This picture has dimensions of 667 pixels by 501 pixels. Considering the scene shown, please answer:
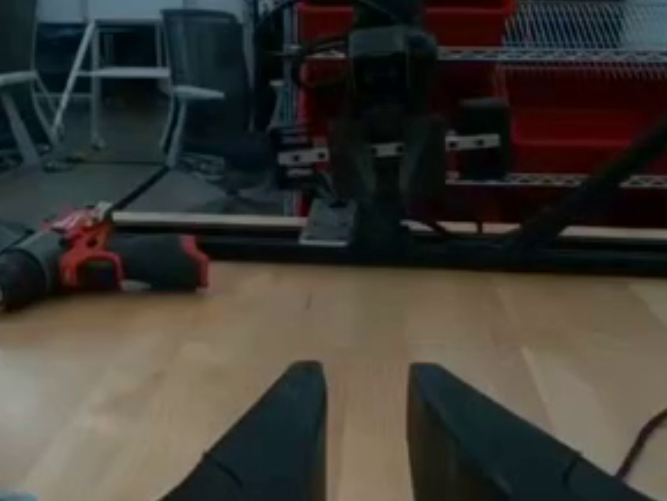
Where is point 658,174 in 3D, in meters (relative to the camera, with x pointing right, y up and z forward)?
(0.884, 0.206, 2.072)

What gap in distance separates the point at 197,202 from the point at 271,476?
12.117 ft

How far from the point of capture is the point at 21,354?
0.556 m

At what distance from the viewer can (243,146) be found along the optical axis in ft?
10.837

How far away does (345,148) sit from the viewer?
582 mm

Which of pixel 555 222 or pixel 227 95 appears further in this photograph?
pixel 227 95

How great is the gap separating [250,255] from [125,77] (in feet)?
16.417

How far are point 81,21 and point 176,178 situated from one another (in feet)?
6.589

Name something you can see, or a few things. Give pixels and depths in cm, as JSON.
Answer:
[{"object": "red drill", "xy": [79, 264], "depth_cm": 66.6}]

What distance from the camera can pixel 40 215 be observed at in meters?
3.445

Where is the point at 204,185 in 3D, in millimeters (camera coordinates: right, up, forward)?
(-685, 339, 3924)

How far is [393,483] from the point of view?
0.412 metres

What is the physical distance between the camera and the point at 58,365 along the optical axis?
541mm

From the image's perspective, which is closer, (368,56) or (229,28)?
(368,56)

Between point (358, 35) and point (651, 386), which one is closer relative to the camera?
point (651, 386)

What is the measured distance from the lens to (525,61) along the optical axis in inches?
81.11

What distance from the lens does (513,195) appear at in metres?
2.108

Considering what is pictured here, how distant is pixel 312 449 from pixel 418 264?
695mm
